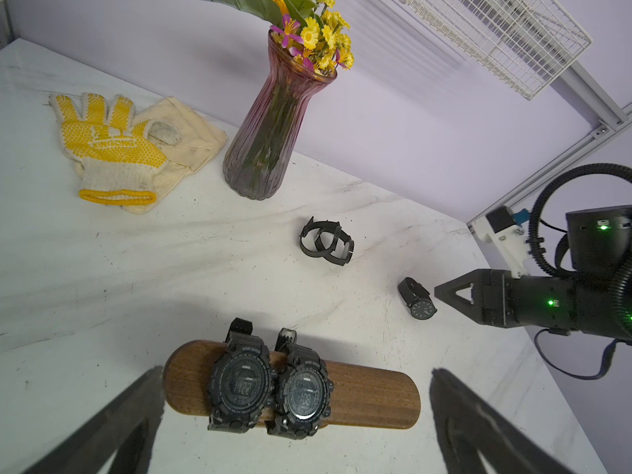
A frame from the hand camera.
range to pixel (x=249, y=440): 0.265 m.
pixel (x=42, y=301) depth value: 0.234 m.
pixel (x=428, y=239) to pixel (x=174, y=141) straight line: 0.604 m.
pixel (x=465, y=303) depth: 0.393 m.
